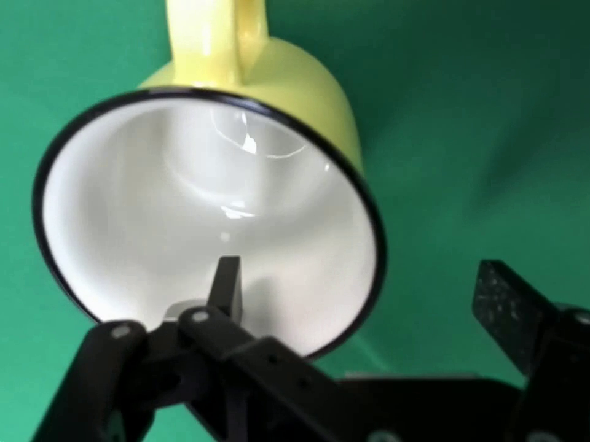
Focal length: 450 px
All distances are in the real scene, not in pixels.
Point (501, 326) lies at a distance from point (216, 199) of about 11.5 centimetres.
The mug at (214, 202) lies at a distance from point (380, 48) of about 8.8 centimetres.
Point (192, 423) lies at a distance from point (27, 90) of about 24.5 centimetres.
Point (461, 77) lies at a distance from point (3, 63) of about 18.5 centimetres.
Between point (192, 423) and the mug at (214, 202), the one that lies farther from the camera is point (192, 423).
